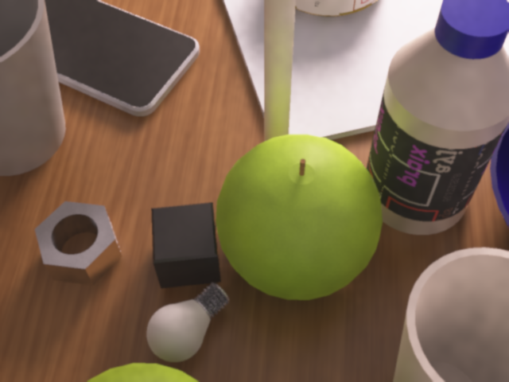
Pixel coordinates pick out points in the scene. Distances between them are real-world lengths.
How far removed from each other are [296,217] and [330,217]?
1.6cm

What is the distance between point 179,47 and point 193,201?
117mm

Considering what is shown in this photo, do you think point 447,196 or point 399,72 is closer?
point 399,72

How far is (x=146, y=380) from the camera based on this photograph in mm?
269

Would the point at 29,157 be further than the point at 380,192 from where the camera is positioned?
Yes

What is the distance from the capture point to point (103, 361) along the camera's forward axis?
1.121 feet

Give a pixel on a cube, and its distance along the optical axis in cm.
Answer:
(185, 245), 34.0 cm

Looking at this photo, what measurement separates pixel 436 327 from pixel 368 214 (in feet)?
0.194

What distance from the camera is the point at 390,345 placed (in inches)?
13.55

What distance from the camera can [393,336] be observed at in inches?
13.66

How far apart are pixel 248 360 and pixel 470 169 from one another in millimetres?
145

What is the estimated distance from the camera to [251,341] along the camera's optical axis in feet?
1.136

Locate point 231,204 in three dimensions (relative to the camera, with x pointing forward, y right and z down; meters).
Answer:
(0.317, -0.011, 0.007)

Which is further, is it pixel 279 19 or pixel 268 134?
pixel 268 134

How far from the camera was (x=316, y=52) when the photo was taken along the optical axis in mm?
448

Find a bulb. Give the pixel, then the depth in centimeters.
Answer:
(184,325), 32.3 centimeters

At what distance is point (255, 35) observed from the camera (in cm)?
45.7

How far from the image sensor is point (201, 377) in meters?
0.337

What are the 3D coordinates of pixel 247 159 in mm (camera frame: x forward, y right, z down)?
(326, -3, -15)
